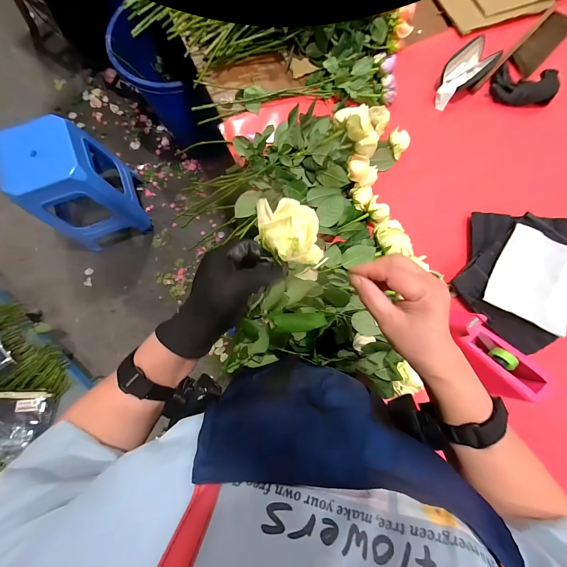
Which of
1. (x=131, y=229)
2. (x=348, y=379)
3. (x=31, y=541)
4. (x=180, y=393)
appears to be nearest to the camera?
(x=31, y=541)

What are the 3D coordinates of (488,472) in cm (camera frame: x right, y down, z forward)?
(19.8, 18.2, 24.9)

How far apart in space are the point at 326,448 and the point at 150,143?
6.165 ft

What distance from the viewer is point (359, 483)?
6.91 inches

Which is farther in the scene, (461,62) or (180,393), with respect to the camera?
(461,62)

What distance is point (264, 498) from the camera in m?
0.163

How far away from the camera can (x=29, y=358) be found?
3.570 ft

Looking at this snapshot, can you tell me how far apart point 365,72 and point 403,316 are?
716mm

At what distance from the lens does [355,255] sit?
0.525 metres

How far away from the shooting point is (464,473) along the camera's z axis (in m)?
0.262

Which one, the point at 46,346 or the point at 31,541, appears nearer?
the point at 31,541

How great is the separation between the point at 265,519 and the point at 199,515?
39mm

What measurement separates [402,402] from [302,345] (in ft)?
0.802

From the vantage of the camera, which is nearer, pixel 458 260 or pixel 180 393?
pixel 180 393

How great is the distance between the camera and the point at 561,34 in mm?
697

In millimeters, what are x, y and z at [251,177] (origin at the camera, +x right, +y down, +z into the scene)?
(-75, -248, 602)

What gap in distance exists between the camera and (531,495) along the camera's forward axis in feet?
0.787

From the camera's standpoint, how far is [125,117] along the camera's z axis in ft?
5.204

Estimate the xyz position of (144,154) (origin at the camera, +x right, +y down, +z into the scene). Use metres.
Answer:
(-0.832, -0.772, 1.550)

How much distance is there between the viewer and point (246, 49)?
69.3 cm

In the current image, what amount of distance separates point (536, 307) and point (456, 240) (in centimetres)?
21.4

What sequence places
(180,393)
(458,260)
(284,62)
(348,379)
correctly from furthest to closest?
(284,62)
(458,260)
(348,379)
(180,393)

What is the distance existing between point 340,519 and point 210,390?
178 millimetres
